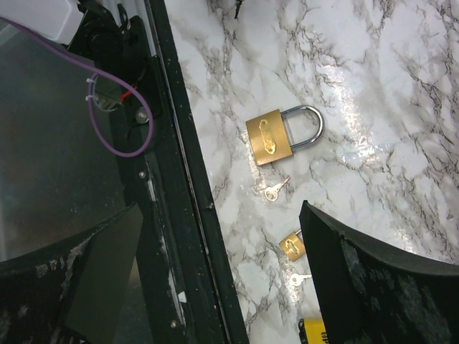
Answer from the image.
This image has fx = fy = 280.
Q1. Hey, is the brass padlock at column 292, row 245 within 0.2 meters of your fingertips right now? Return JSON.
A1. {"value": false}

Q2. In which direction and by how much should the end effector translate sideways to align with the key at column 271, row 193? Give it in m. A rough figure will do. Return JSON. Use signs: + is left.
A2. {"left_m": -0.06}

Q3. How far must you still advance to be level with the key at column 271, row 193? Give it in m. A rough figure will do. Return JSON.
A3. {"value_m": 0.15}

